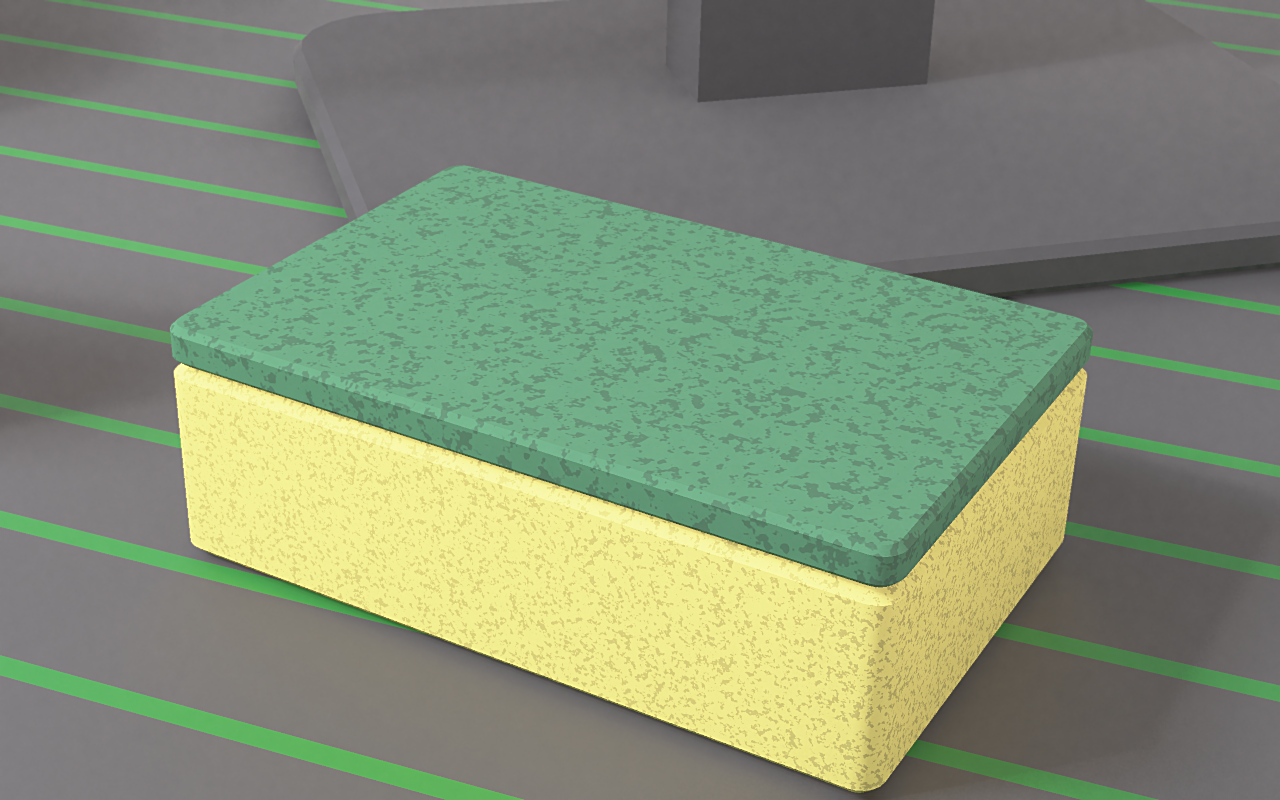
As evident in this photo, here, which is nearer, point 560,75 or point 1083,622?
point 1083,622

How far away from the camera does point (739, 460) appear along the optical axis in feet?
0.843

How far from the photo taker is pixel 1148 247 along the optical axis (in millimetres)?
392

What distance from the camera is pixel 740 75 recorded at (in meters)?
0.451

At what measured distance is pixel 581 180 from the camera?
1.345 feet

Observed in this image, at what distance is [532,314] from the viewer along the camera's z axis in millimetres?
292

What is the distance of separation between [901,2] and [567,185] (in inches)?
3.83

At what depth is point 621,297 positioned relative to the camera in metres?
0.298

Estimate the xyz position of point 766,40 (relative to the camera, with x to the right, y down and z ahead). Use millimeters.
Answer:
(28, -79, 448)

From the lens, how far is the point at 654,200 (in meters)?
0.402

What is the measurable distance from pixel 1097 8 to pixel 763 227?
170mm

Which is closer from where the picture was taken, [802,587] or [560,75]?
[802,587]

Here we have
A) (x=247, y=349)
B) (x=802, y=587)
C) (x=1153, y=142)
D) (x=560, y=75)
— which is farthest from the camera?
(x=560, y=75)

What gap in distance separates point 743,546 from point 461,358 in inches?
2.07

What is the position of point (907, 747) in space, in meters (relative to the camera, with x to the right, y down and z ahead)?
(0.035, 0.045, 0.263)

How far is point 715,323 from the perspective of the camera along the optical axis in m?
0.291

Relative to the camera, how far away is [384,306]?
294 mm

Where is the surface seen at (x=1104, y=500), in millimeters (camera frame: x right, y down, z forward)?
(74, 16, 324)

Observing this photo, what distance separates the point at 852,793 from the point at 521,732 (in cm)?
4.4

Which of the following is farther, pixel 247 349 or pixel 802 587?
pixel 247 349

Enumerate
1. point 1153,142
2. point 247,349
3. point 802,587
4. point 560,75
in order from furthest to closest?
1. point 560,75
2. point 1153,142
3. point 247,349
4. point 802,587

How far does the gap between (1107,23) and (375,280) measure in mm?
269

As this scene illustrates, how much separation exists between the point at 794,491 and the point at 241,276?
6.80 inches
